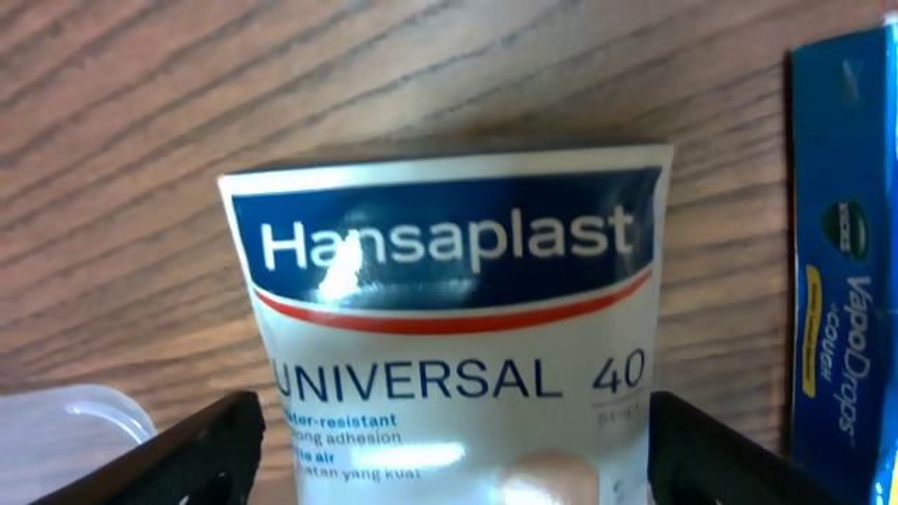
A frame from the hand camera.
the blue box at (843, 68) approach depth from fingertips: 1.6 cm
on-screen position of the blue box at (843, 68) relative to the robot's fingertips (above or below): Above
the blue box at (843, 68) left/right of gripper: Right
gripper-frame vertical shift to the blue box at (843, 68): 6.7 cm up
